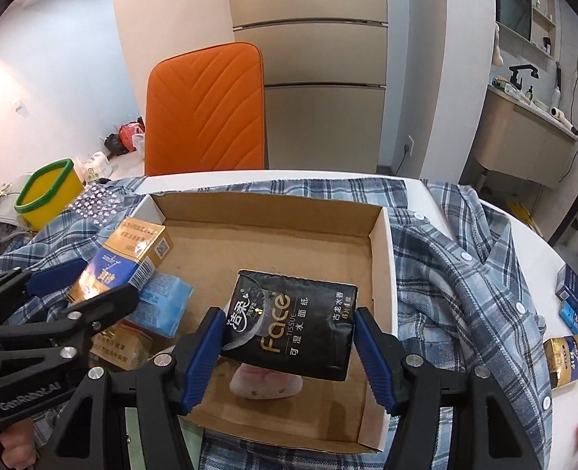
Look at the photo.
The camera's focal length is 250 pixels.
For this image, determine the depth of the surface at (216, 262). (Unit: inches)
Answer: 8.6
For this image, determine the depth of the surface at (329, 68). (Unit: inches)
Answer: 27.2
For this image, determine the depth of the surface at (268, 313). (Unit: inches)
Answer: 4.4
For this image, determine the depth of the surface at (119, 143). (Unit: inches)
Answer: 85.1
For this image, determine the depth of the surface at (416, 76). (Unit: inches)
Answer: 35.3
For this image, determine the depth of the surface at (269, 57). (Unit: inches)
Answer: 26.8
